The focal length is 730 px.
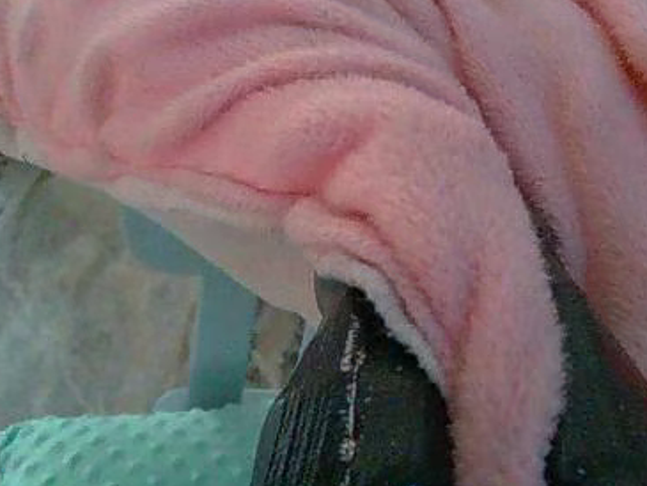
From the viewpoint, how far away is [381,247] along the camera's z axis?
67 millimetres

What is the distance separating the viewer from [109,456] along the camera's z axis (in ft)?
1.743

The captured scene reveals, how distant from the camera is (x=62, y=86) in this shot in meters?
0.126

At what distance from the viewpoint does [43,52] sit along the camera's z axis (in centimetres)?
13.2

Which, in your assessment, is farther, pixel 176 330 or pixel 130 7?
pixel 176 330

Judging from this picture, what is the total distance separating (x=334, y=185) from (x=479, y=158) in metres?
0.015

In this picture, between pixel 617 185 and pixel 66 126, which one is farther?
pixel 66 126

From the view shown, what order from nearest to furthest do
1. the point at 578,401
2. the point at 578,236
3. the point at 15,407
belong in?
the point at 578,401 < the point at 578,236 < the point at 15,407

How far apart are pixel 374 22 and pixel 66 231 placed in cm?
111.6

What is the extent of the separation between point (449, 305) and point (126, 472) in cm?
50.6

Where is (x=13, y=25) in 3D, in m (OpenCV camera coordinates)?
(-0.058, -0.041, 0.140)

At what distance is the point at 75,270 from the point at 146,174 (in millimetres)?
1044

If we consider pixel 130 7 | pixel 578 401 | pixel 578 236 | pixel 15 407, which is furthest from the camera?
pixel 15 407

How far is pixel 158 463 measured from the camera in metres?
0.531

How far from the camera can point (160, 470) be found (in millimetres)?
528

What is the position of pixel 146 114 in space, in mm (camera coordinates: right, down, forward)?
(-26, -19, 109)

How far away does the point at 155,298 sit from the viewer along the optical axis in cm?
108.4

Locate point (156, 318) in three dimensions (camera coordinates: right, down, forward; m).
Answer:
(-0.231, 0.106, 1.063)

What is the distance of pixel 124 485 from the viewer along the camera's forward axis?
51.8cm

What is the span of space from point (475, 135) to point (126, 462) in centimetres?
50.6

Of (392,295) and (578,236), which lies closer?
(392,295)

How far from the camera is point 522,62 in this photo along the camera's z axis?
10.5cm

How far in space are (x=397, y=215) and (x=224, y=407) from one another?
0.540 meters
